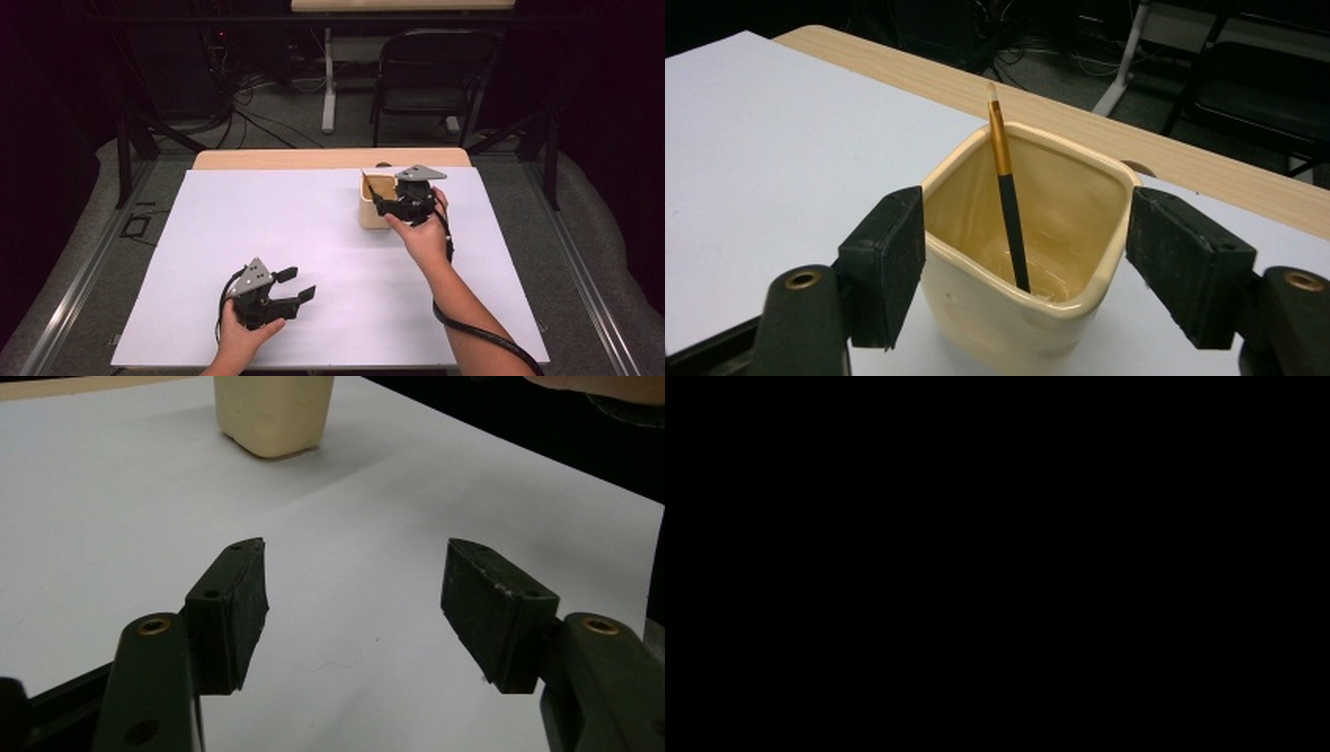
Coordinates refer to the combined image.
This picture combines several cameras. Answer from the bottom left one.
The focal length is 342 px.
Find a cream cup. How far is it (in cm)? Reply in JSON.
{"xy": [275, 412], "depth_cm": 27.1}
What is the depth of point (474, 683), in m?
0.180
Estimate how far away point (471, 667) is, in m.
0.186
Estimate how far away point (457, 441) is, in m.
0.418
